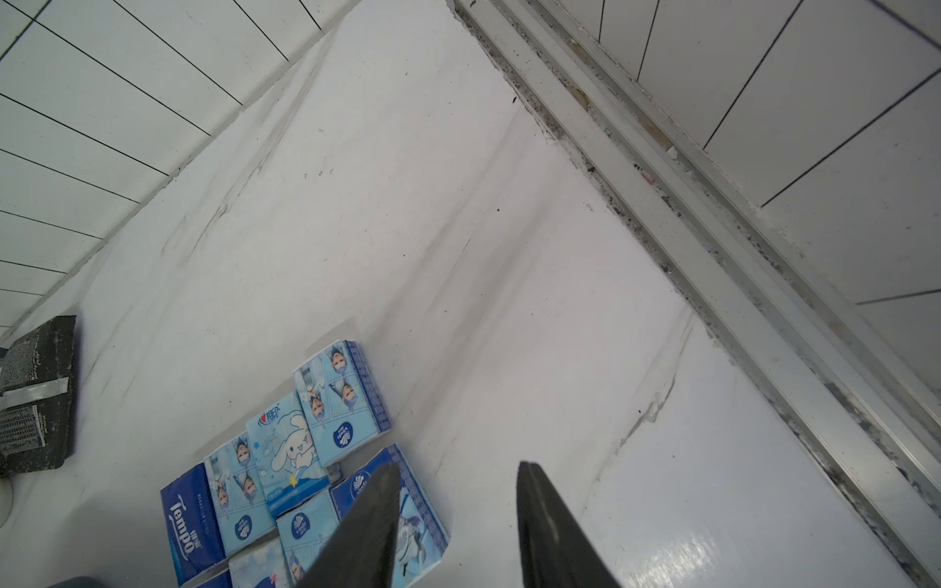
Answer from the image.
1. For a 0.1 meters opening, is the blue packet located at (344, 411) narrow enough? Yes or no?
Yes
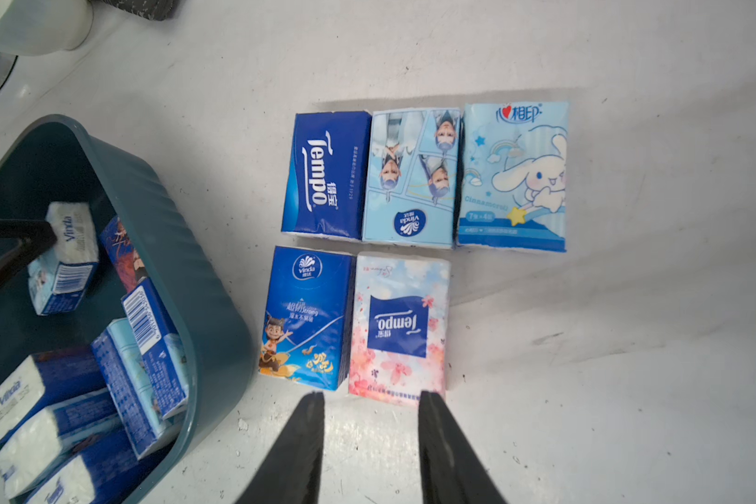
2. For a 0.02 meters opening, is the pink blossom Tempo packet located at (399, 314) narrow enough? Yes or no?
No
